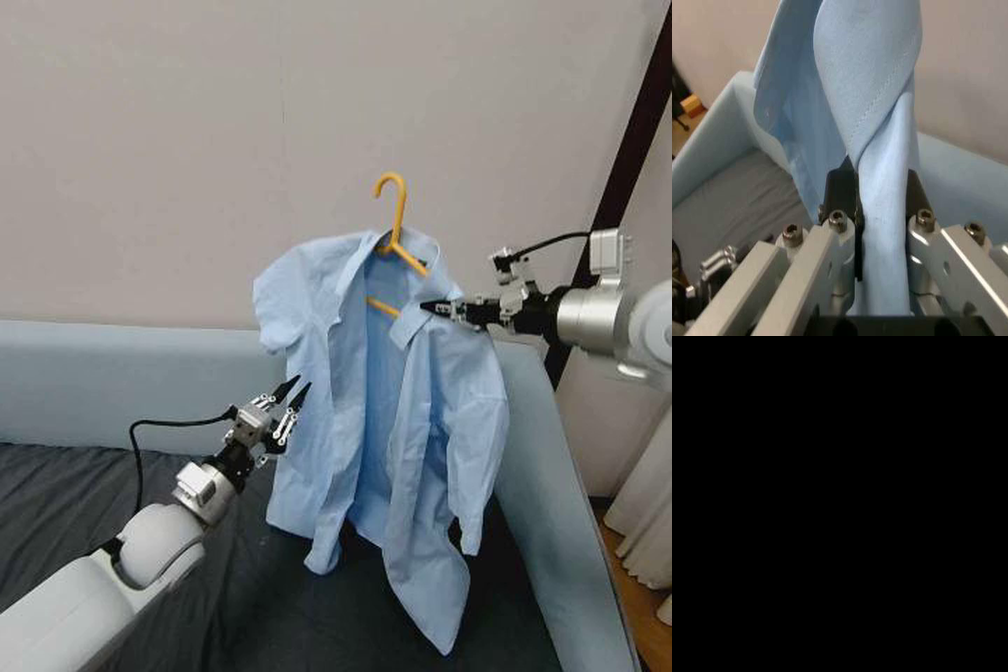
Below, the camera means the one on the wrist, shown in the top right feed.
1. how about the point at (x=1000, y=27), is it farther than 30 cm from the camera
(yes/no)
yes
2. How much further from the lens than the point at (x=972, y=160) is the point at (x=737, y=132)?
approximately 88.4 cm
3. How much distance separates the camera from the point at (x=888, y=92)?
approximately 11.0 cm
4. What depth does the camera see the point at (x=723, y=193) at?
approximately 129.9 cm
5. I want to know how far the point at (x=888, y=92) is from the point at (x=737, y=132).
approximately 152.9 cm
